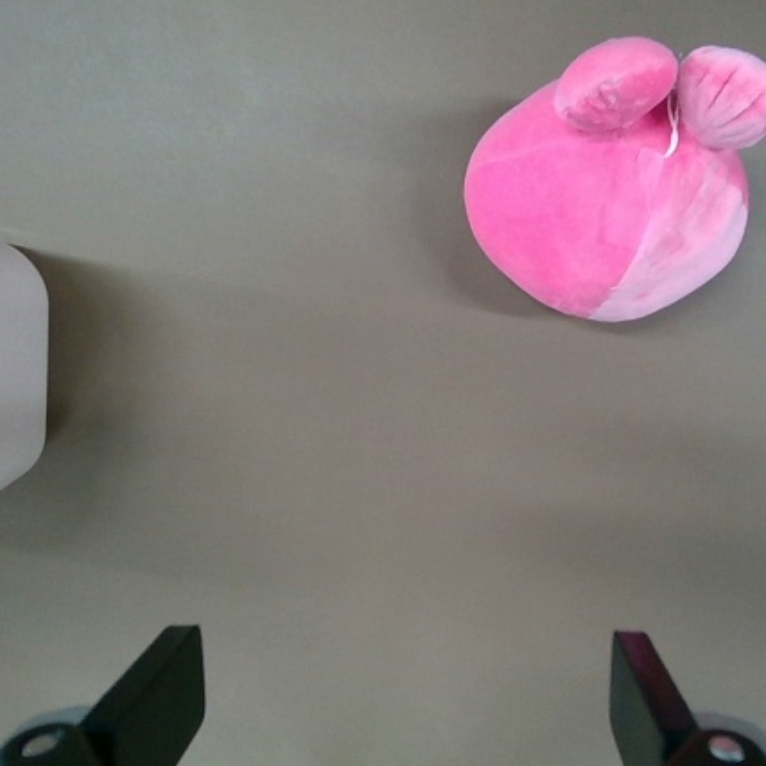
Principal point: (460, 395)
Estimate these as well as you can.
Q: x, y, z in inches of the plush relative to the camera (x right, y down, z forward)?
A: (3.2, -4.5, 15.2)
